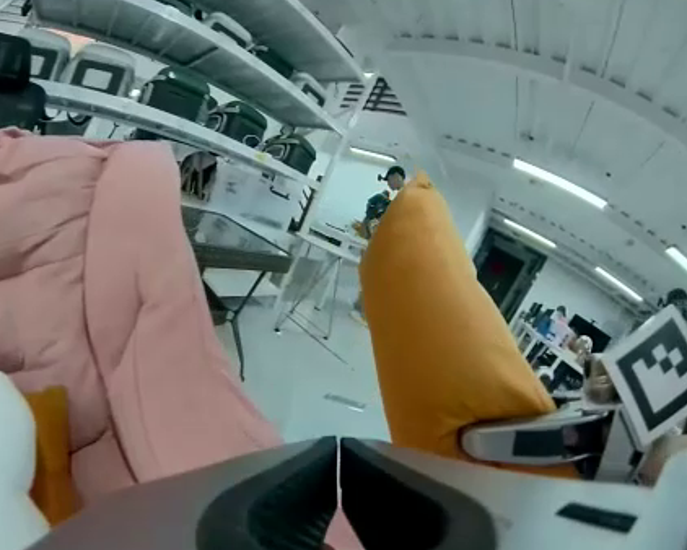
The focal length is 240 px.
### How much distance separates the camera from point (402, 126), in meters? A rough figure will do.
4.44 meters

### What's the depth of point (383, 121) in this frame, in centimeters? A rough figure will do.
454 centimeters

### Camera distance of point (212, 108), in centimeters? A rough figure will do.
123 centimeters

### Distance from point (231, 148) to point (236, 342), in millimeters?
967 millimeters

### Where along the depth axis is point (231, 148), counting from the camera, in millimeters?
1156 millimeters

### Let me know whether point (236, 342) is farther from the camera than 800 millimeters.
yes

